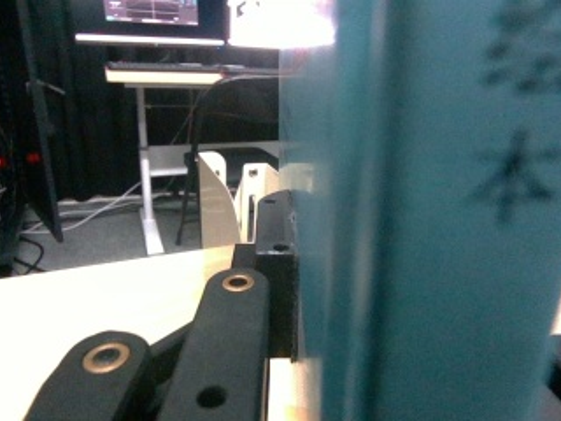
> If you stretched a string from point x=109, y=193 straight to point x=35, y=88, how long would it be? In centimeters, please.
84 cm.
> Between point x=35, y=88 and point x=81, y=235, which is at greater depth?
Point x=81, y=235.
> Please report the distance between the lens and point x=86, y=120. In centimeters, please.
182 cm.
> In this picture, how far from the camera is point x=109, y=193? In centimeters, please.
200 cm.
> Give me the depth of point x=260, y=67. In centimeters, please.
186 cm.
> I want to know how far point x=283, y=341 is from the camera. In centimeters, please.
10 cm.
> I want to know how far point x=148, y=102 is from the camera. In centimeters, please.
178 cm.
